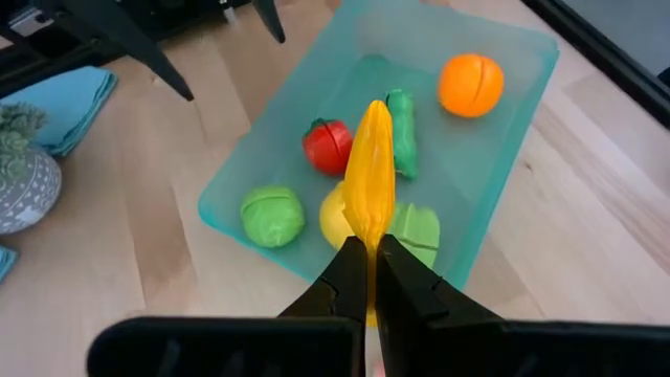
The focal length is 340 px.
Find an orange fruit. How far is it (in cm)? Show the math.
Location: (471, 84)
Opposite edges: (440, 78), (501, 93)
Size in the image = sqrt((501 - 440)^2 + (93 - 78)^2) = 63 px
Actual size ≈ 5.3 cm
Distance from the camera = focal length * actual size / size in the image = 340 * 5.3 / 63 = 28.6 cm
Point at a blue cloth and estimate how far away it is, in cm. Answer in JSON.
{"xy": [70, 94], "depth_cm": 37.4}
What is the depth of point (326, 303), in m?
0.063
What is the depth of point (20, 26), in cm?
17.7
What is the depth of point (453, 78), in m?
0.291
